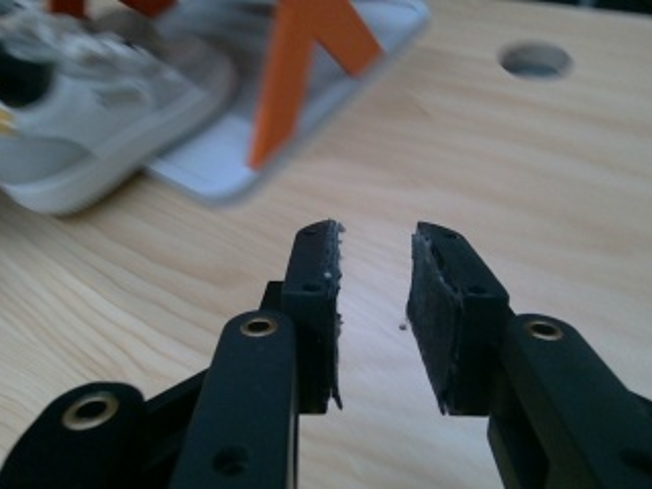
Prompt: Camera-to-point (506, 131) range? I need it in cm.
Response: Somewhere near 27.2 centimetres.

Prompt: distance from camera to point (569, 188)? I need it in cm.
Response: It's about 23.8 centimetres away.

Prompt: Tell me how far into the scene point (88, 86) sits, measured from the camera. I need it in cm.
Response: That's 24.3 centimetres.

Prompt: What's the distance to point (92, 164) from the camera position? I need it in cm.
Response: Maybe 26.2 centimetres.

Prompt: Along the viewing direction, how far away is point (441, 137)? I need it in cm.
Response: Around 27.7 centimetres.

